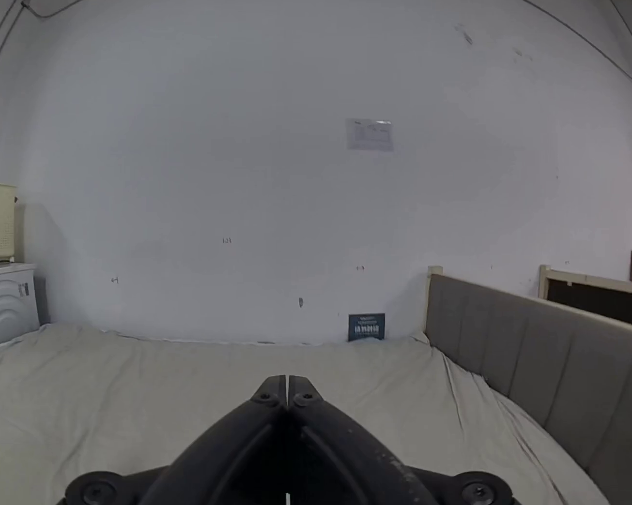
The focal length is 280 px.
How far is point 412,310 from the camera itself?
4.135 feet

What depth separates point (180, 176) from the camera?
46.24 inches

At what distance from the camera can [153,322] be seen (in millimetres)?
1179

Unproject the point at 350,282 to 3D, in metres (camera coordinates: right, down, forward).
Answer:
(0.159, 0.134, 1.239)

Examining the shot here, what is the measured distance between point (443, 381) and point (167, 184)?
54.71 inches

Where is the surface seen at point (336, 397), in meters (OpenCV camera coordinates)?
(0.064, 0.405, 0.703)

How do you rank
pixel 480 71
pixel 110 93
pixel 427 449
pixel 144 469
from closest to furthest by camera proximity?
pixel 144 469 < pixel 427 449 < pixel 110 93 < pixel 480 71

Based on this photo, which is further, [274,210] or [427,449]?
[274,210]

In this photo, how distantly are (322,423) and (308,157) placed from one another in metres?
1.238

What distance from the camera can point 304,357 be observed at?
3.281ft

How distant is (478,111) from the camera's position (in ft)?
4.136

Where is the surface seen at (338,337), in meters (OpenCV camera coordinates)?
(0.107, 0.394, 1.240)

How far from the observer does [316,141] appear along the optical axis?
1210mm

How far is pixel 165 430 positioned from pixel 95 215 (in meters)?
1.233

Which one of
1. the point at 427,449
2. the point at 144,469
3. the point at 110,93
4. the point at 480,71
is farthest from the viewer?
the point at 480,71

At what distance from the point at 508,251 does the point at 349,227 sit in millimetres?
918

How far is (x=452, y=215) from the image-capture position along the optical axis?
126.3 centimetres

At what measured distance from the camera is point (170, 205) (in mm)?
1176

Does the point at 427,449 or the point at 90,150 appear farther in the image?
the point at 90,150

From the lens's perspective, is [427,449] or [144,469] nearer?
[144,469]

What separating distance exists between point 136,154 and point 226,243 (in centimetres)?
69.5

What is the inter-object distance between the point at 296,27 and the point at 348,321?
5.163ft

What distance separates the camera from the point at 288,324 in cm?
122.4
